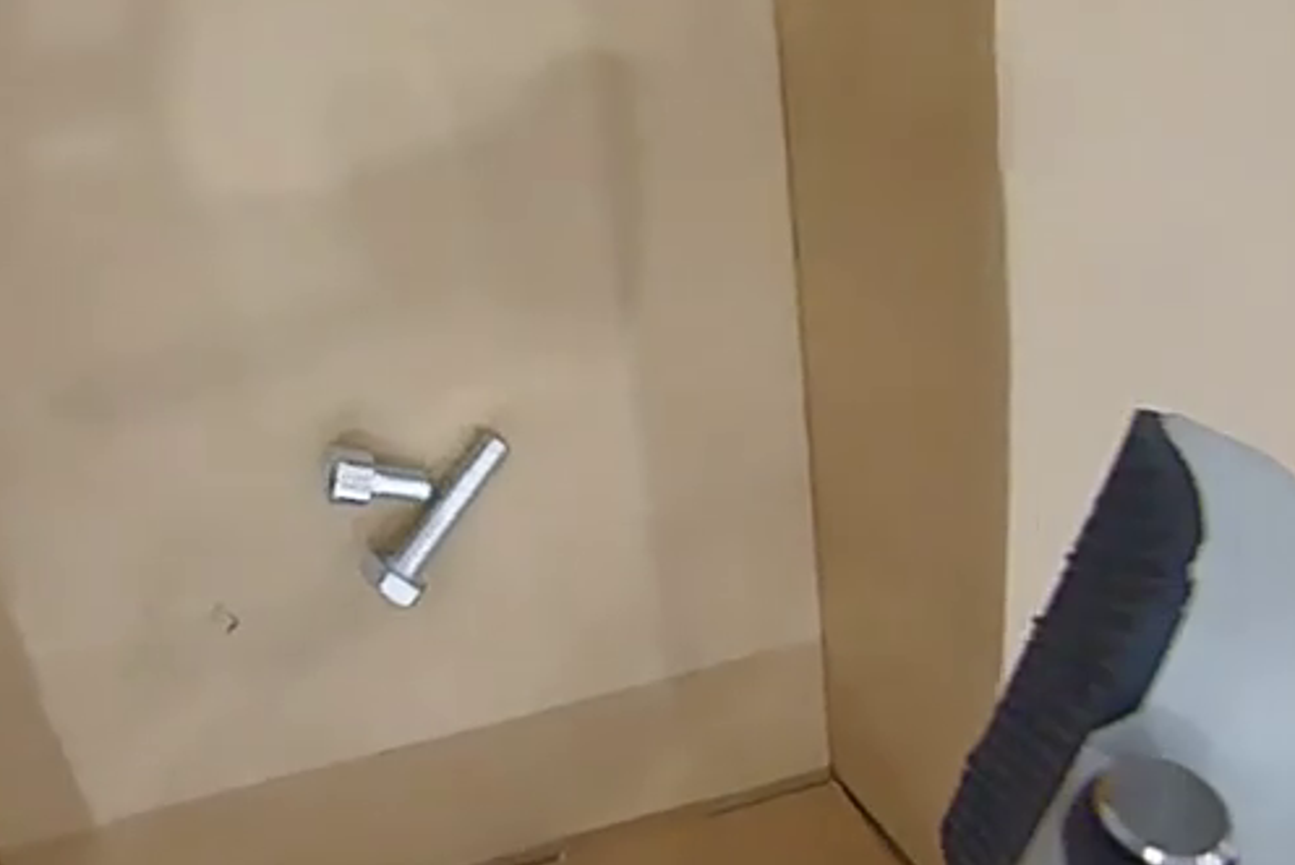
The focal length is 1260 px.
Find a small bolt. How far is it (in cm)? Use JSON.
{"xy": [398, 576], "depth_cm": 26.5}
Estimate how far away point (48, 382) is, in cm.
24.7
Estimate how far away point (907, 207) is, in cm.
22.2
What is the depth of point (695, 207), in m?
0.254
